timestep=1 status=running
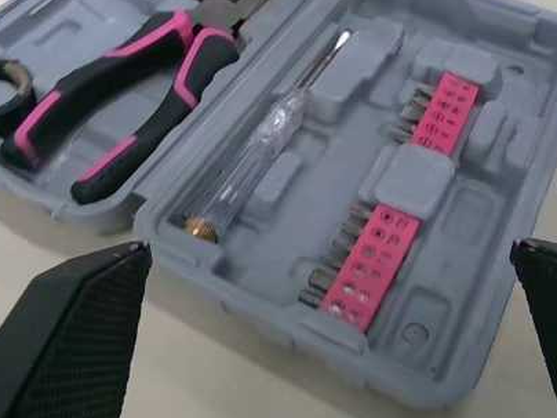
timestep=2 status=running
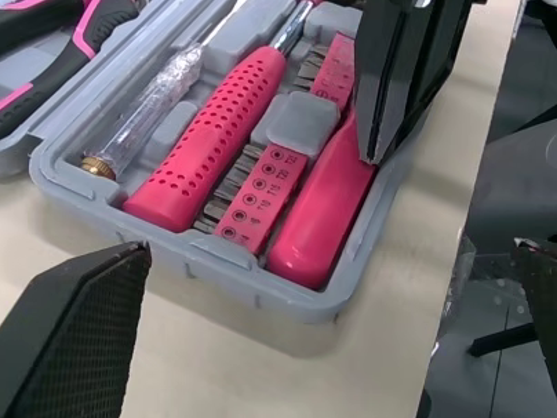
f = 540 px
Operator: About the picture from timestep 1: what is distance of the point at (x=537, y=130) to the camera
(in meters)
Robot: around 0.210 m
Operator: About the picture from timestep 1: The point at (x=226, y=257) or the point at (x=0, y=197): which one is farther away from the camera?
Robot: the point at (x=0, y=197)
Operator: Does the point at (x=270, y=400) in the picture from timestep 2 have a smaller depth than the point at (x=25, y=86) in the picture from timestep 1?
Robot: yes
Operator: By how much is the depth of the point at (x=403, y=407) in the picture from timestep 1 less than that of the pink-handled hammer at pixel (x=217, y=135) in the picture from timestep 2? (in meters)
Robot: 0.041 m
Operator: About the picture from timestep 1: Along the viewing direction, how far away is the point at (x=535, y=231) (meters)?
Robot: around 0.199 m
